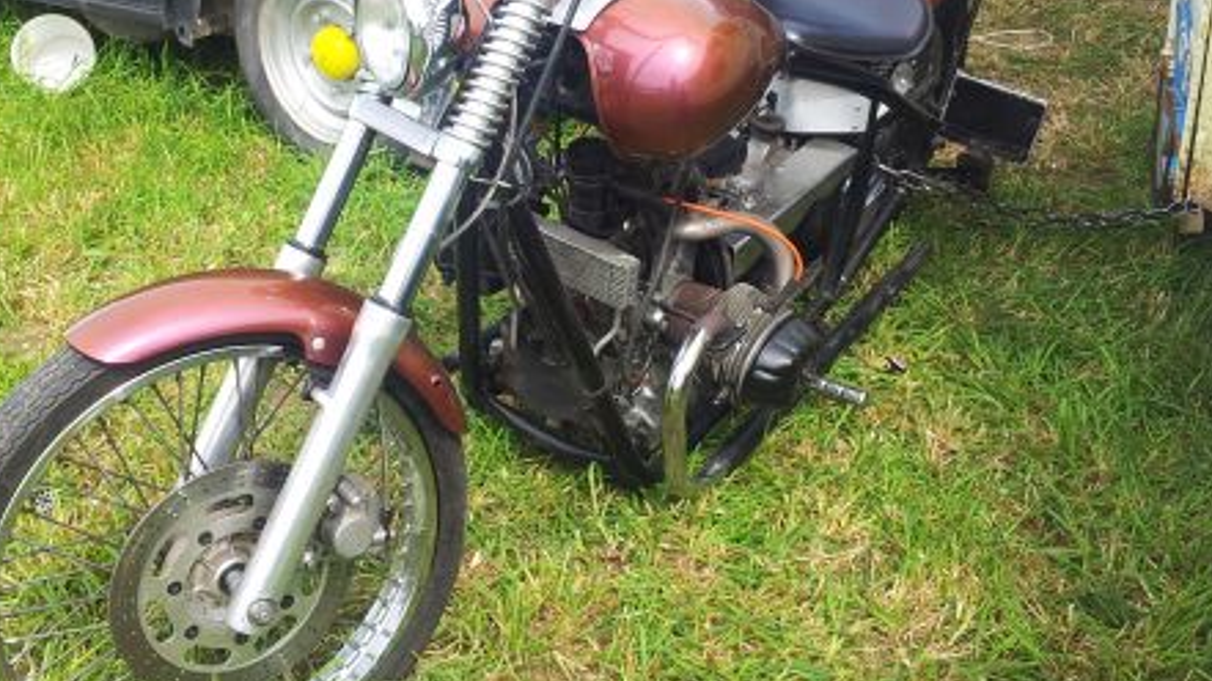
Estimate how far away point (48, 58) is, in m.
4.67
